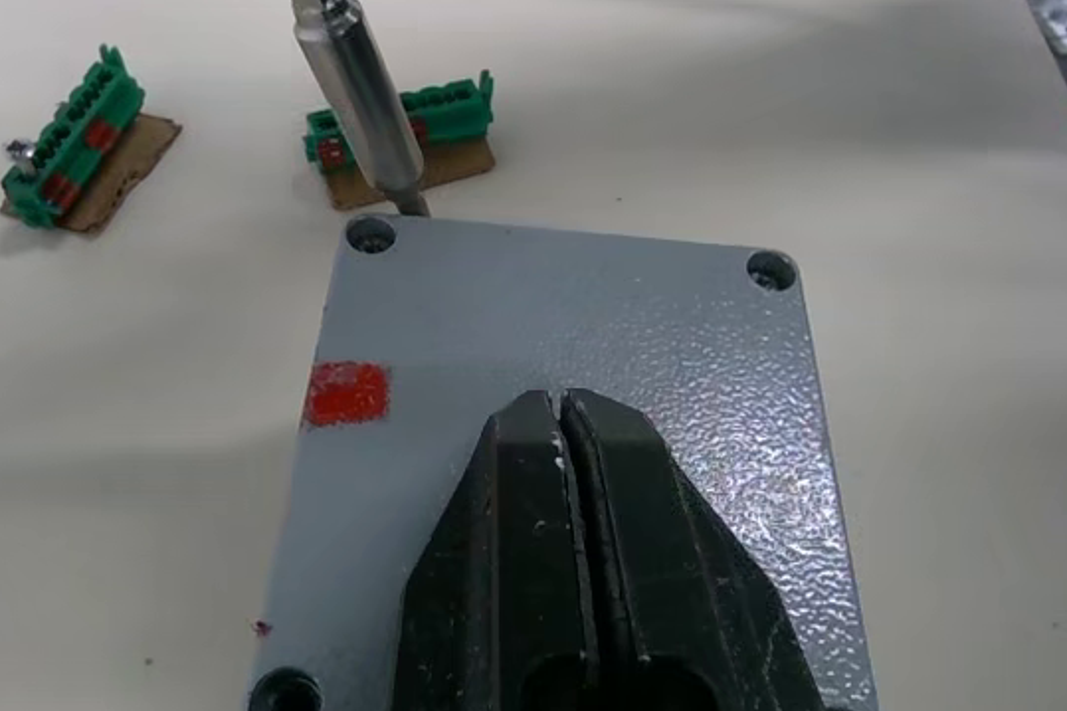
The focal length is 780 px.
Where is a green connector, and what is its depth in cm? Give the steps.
Pixel: (88, 127)
Edges: (19, 216), (126, 74)
Span in pixels = sqrt((126 - 19)^2 + (216 - 74)^2) = 178 px
Physical span ≈ 4.6 cm
Distance = focal length * physical span / span in pixels = 780 * 4.6 / 178 = 20.2 cm
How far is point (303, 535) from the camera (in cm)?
9.2
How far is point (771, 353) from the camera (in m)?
0.110
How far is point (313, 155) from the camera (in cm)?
19.9
